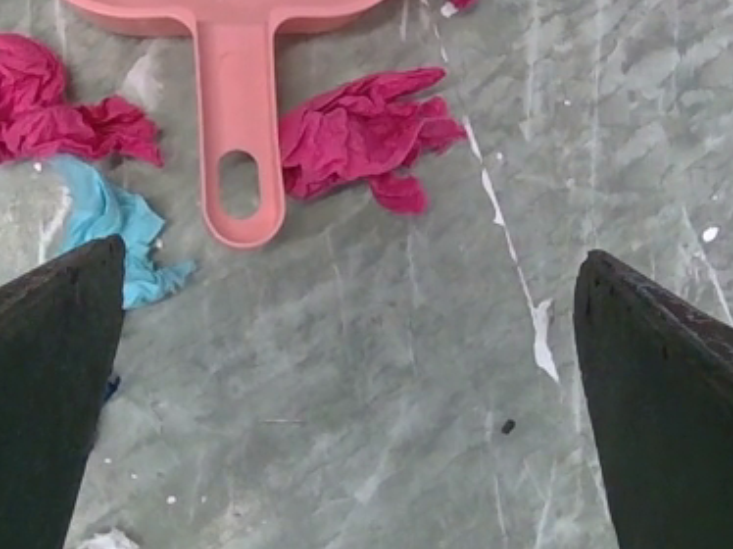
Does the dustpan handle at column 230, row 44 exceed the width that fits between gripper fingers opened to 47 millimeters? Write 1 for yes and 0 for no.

0

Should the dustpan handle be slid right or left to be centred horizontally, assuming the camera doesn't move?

Right

